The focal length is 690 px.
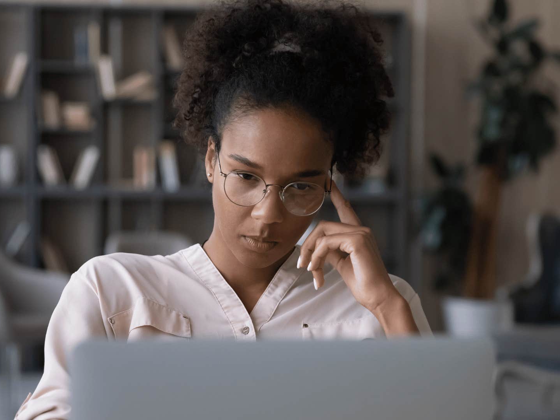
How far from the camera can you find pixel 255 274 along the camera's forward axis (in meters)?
1.24

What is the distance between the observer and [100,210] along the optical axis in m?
4.71

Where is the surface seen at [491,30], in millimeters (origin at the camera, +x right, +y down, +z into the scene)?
(1537, -1305, 5038)

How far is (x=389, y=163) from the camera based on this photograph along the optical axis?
4.89 m

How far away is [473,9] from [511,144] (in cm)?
122

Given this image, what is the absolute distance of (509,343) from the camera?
3462 mm

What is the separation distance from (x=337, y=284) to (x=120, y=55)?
3942mm

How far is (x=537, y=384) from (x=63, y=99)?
3.64 metres

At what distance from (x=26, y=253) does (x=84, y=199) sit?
0.54m

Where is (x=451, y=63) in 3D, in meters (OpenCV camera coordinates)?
(1.23, -1.05, 4.99)

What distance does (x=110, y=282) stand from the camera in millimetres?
1097

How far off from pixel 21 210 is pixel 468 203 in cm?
301

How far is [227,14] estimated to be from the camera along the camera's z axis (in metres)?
1.26

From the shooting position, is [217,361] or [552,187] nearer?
[217,361]

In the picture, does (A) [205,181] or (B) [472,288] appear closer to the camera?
(A) [205,181]

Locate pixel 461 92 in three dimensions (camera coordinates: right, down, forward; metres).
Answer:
(1.31, -0.85, 5.01)

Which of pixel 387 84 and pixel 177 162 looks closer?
pixel 387 84

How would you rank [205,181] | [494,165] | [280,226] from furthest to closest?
[494,165], [205,181], [280,226]

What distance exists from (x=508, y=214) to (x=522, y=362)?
6.02ft

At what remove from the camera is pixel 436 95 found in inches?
197

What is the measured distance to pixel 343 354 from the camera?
0.52 meters

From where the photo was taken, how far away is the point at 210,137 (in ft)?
4.05

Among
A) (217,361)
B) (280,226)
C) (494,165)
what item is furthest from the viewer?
(494,165)
